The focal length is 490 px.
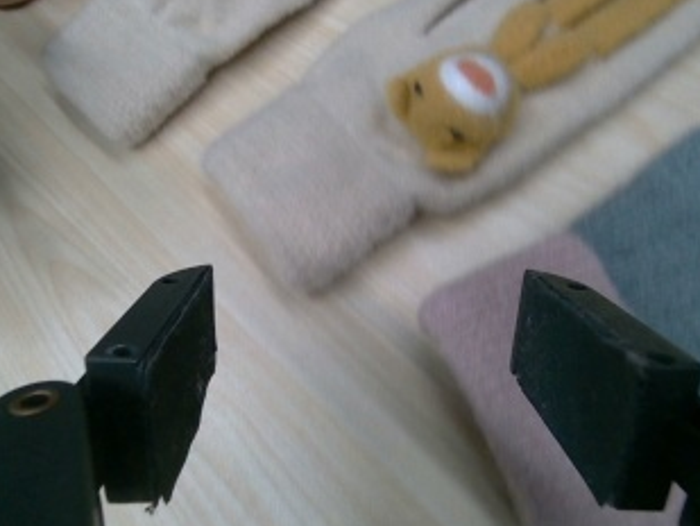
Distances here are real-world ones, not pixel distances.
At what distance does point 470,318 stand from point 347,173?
67 mm

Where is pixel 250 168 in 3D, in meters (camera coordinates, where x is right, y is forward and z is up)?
(-0.037, 0.178, 0.034)

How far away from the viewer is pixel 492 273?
147 millimetres

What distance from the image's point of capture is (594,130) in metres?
0.179

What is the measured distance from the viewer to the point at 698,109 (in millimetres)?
176

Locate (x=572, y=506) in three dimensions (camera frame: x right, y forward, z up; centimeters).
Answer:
(5.5, 12.6, -6.1)

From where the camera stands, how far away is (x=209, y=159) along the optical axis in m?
0.186

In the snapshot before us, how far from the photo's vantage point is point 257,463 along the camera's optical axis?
15.6 cm

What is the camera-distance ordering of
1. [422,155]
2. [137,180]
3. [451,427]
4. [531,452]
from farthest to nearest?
[137,180]
[422,155]
[451,427]
[531,452]

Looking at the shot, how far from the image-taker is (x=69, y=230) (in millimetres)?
201

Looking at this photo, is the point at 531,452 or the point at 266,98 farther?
the point at 266,98

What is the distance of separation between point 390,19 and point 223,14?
7.4 centimetres

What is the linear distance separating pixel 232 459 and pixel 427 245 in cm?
9.6

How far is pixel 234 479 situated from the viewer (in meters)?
0.155

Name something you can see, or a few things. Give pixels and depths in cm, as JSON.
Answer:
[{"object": "bear glove", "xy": [427, 162], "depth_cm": 16.9}]

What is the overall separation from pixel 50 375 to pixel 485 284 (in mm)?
160

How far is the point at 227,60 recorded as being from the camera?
0.220 meters

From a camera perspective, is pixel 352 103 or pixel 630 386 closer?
pixel 630 386
